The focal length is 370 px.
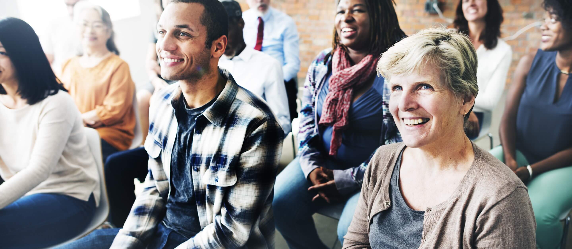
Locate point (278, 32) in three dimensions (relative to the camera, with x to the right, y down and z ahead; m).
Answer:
(-0.04, -0.50, 2.00)

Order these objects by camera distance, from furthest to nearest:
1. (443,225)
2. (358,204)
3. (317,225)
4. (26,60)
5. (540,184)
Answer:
(317,225), (540,184), (26,60), (358,204), (443,225)

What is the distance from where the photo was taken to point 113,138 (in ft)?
6.09

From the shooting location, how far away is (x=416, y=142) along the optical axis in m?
0.98

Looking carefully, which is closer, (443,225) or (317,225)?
(443,225)

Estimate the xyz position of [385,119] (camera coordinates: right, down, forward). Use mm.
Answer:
(431, -23, 1588)

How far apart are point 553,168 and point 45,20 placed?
2.43m

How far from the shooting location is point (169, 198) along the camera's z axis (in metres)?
1.41

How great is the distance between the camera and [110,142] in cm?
183

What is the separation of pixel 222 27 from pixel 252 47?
0.69m

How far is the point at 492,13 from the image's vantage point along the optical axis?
1784 millimetres

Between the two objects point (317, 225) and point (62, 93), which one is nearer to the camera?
point (62, 93)

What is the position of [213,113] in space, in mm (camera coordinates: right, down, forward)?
(-248, -36, 1251)

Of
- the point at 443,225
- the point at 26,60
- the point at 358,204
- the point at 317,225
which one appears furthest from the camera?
the point at 317,225

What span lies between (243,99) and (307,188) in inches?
26.7

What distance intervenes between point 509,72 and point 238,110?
144 centimetres

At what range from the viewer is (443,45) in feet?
3.03

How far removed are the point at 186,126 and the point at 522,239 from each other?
1.06 metres

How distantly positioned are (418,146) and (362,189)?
0.27 meters

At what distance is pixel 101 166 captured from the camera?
1.73 m

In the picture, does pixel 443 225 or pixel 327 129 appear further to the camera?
pixel 327 129

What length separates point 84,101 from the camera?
1.77 meters

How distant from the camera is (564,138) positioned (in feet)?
5.66
